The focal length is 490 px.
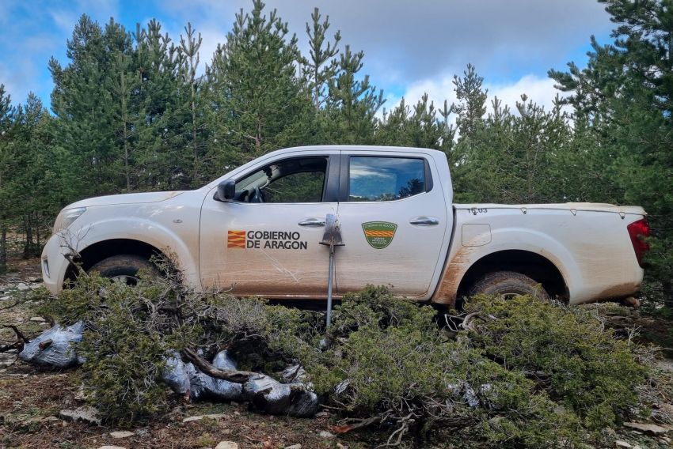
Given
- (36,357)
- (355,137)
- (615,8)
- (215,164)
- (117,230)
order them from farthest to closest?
1. (215,164)
2. (355,137)
3. (615,8)
4. (117,230)
5. (36,357)

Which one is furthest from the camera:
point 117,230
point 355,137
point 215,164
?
point 215,164

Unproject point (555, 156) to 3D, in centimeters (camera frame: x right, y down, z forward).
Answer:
(462, -144, 1030)

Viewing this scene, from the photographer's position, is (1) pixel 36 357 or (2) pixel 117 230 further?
(2) pixel 117 230

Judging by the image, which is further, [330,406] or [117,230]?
[117,230]

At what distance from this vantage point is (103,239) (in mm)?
4359

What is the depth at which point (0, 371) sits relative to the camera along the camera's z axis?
3602 millimetres

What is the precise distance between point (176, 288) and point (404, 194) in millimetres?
2243

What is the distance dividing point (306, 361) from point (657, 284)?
4.90 meters

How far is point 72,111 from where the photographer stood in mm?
14172

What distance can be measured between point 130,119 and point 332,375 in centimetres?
1276

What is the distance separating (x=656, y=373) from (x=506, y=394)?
1.68 meters

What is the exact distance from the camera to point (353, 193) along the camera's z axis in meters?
4.60

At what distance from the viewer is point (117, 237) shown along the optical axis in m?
4.37

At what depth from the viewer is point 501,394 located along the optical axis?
8.84 feet

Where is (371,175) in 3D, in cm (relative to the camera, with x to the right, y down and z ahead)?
(34, -47, 467)

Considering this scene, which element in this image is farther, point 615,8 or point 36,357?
point 615,8

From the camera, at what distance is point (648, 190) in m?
4.66

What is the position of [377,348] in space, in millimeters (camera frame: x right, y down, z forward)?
(237, 719, 2834)

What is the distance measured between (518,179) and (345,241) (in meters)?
9.91

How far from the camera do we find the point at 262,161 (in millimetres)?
4617

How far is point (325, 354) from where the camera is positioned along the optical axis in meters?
3.36

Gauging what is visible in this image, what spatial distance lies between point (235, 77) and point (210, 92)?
3.36 m
